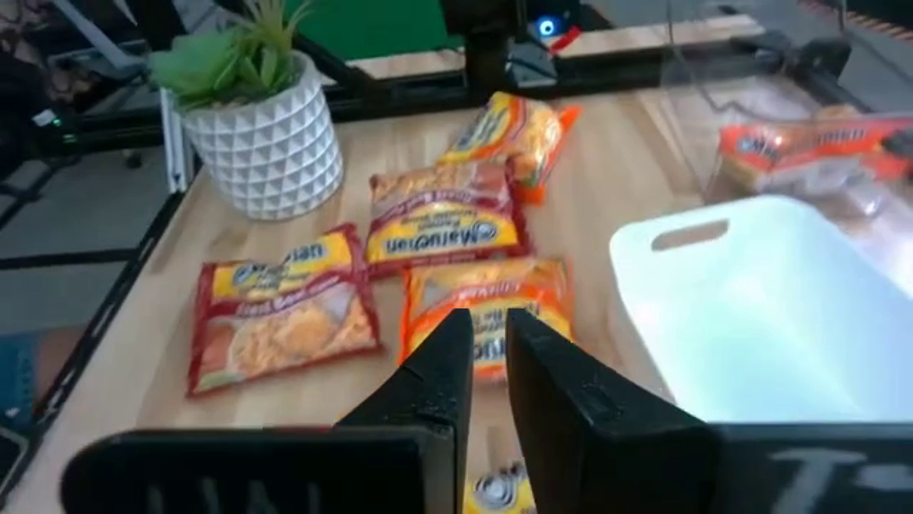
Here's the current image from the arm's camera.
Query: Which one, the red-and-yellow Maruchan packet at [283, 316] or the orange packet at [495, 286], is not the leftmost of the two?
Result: The orange packet
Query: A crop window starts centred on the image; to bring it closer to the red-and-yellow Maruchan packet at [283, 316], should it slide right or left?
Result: Left
